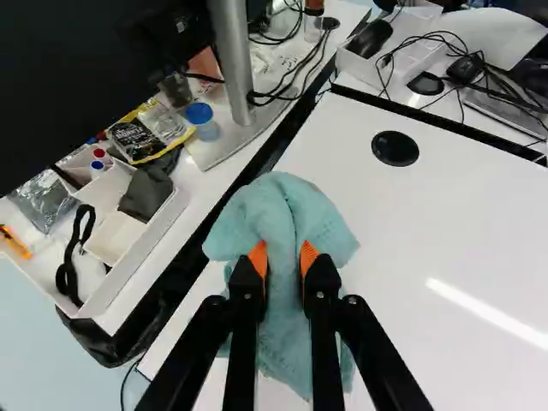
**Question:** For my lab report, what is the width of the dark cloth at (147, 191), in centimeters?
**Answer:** 6.7 centimeters.

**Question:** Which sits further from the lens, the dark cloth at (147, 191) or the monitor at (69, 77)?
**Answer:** The dark cloth.

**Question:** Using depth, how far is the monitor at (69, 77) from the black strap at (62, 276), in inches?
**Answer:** 11.8 inches.

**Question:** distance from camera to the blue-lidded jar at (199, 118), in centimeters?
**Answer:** 42.4 centimeters.

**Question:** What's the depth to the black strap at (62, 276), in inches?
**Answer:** 12.8 inches.

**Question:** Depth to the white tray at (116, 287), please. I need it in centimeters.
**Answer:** 30.8 centimeters.

